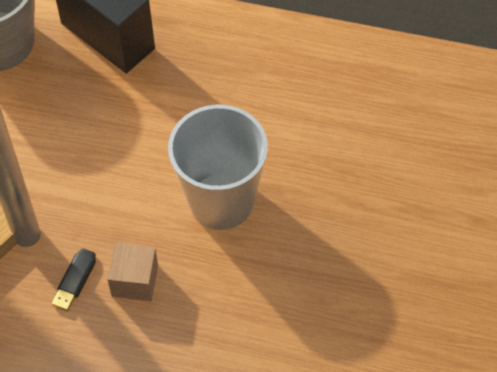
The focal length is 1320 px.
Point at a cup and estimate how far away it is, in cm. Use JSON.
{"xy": [218, 160], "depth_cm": 97.9}
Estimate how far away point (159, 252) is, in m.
0.964
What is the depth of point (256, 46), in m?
1.054
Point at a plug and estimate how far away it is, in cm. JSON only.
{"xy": [74, 279], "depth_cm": 94.6}
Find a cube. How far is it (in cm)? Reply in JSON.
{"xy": [133, 271], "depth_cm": 92.4}
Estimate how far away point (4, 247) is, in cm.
95.7
